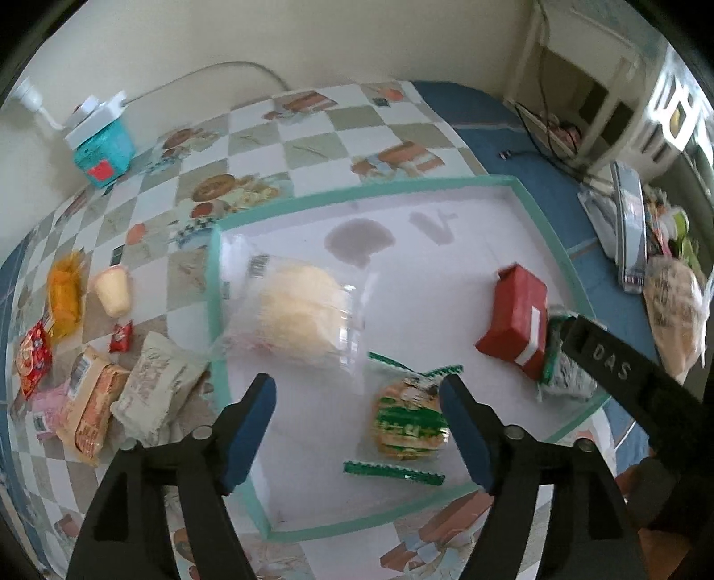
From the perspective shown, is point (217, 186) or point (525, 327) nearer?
point (525, 327)

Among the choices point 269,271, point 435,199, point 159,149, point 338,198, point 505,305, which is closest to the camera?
point 269,271

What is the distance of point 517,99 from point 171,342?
69.0cm

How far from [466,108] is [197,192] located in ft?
1.340

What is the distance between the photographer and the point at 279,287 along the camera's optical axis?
5.79 inches

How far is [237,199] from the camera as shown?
23.7 cm

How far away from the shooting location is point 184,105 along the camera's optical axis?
0.898 feet

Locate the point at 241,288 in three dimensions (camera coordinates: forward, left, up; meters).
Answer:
(0.155, 0.069, 0.011)

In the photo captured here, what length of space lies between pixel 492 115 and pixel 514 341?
39.6cm

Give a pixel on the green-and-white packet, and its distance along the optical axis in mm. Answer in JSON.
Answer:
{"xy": [562, 370], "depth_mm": 152}

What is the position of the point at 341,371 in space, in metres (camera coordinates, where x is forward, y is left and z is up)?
(0.180, 0.010, -0.044)

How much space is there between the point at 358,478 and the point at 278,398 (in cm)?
7.5

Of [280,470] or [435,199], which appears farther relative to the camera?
[435,199]

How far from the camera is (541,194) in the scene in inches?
10.33

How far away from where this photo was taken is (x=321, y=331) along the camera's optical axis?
0.150m

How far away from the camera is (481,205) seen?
24.1cm

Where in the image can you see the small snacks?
(35, 358)

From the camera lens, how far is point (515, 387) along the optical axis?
7.00 inches

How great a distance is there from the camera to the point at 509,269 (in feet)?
0.607
